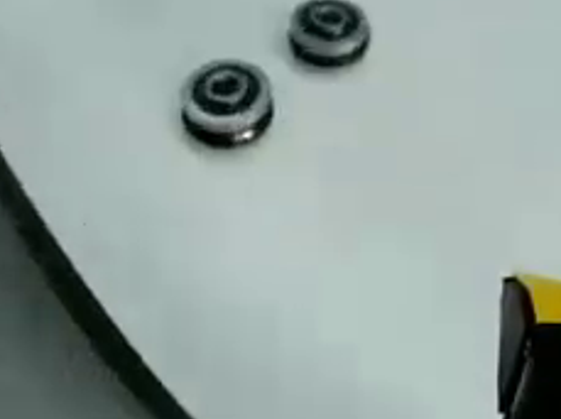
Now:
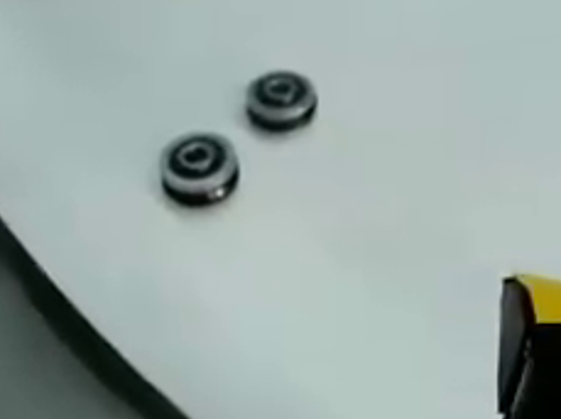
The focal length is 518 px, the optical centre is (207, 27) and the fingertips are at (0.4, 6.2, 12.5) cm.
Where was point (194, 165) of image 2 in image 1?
[222, 98]
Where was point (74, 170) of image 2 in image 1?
[91, 94]
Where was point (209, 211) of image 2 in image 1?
[235, 154]
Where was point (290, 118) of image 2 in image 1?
[338, 54]
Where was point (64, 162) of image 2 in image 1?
[81, 85]
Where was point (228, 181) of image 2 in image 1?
[260, 121]
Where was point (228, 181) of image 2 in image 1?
[260, 121]
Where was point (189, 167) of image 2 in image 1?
[216, 100]
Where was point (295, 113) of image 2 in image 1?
[344, 49]
